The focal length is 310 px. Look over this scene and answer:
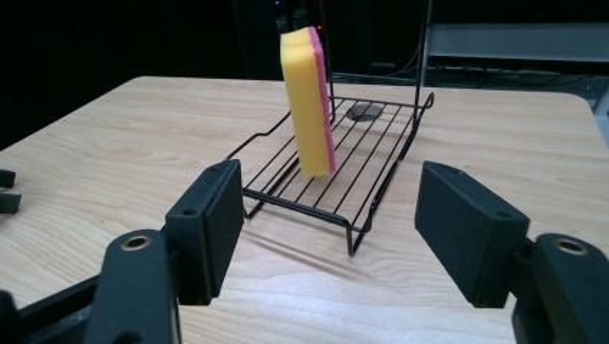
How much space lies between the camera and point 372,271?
9.39 inches

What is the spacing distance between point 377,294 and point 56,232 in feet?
1.11

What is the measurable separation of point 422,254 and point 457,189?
0.18 metres

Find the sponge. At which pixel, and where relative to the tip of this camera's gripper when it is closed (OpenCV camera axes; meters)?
(309, 101), offset (-0.005, -0.059, 0.120)

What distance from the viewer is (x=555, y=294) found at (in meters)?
0.05

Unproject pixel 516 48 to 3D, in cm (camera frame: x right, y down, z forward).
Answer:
(92.5, -54.0, 134.8)

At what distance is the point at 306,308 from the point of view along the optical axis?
8.81 inches

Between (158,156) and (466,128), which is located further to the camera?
(158,156)

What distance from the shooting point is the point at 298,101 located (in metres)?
0.23

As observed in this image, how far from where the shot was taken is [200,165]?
1.270 feet

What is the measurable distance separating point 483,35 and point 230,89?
1317 mm

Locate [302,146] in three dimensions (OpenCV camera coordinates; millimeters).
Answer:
(-1, -20, 257)

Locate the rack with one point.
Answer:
(341, 171)

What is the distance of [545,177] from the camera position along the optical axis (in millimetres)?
286

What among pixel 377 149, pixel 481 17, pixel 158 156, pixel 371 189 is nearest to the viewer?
pixel 371 189

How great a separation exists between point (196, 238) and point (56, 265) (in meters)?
0.32

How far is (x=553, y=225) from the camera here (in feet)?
0.80

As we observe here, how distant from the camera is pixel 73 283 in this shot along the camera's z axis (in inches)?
10.85

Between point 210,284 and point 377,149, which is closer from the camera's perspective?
point 210,284
